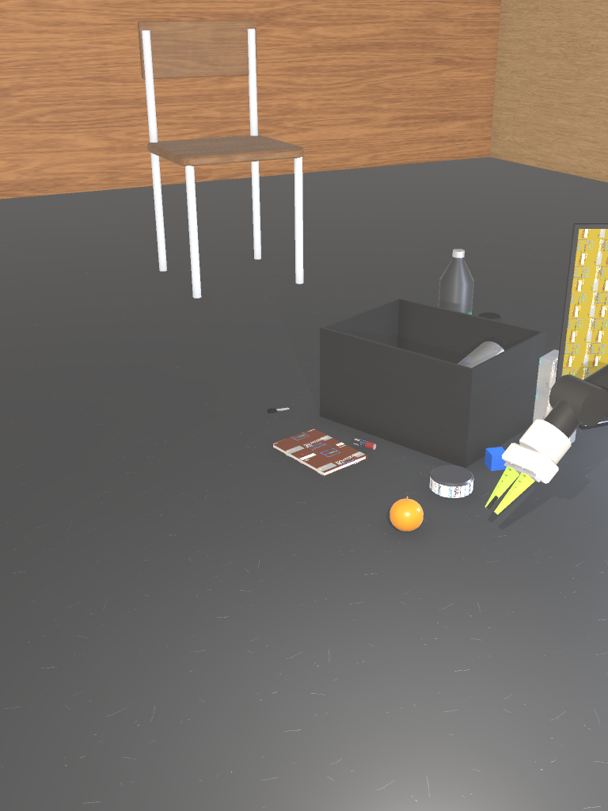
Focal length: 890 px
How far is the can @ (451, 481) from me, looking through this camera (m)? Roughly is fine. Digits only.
1.7

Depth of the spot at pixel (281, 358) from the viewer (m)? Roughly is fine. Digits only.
2.4

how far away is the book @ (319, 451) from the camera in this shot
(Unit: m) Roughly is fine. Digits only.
1.9

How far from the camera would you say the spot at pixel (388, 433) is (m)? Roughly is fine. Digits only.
2.0

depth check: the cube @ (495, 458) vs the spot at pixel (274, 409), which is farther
spot at pixel (274, 409)

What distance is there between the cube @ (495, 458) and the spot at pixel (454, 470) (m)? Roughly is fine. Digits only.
0.1

